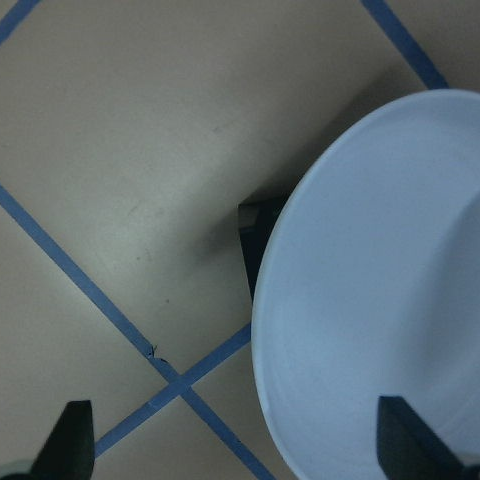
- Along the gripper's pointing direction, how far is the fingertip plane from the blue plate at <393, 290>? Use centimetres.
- 9.8 cm.
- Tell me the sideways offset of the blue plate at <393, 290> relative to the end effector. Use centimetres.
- Right by 9.6 cm.
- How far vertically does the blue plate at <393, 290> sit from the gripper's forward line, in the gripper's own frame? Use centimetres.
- Up by 2.0 cm.
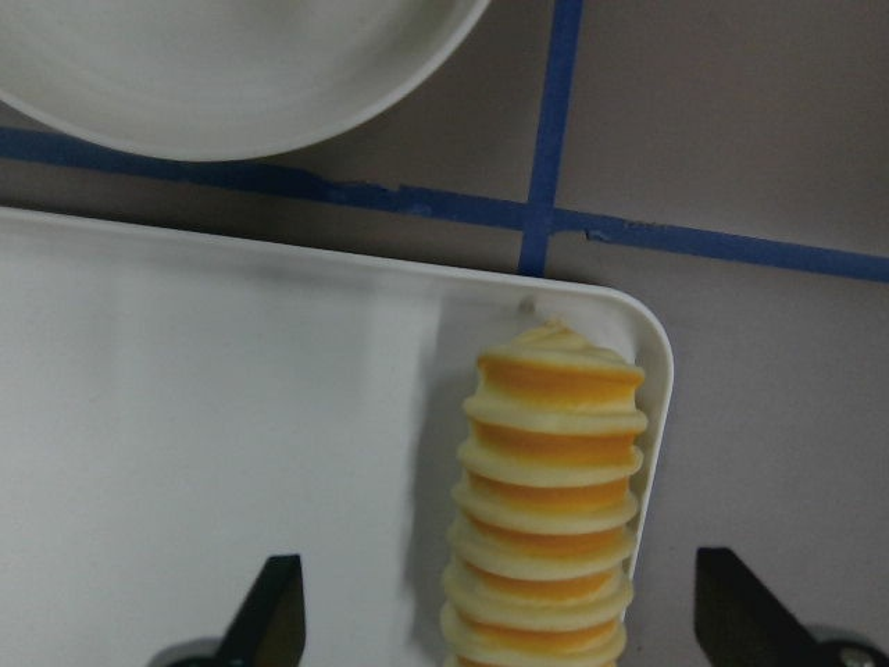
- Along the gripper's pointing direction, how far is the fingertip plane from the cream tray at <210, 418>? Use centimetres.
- 7.0 cm.
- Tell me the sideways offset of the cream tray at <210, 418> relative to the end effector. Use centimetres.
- Left by 9.6 cm.
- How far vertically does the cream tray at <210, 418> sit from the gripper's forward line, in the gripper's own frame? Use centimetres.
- Up by 2.0 cm.
